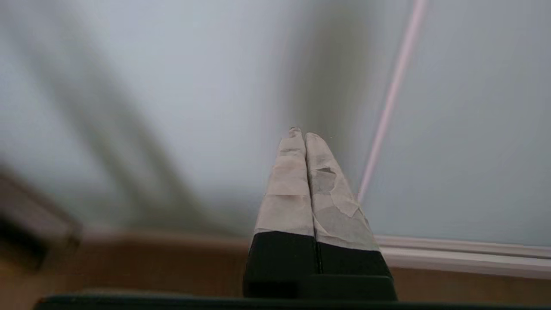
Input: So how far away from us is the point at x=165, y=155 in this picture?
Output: Close to 52.4 cm.
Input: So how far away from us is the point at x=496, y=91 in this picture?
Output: Close to 35.0 cm.
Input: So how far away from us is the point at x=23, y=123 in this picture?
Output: Close to 49.6 cm.
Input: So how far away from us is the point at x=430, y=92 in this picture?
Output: Close to 35.6 cm.
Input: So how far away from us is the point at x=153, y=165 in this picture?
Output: Close to 55.7 cm.
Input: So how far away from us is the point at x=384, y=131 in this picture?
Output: Close to 41.3 cm.
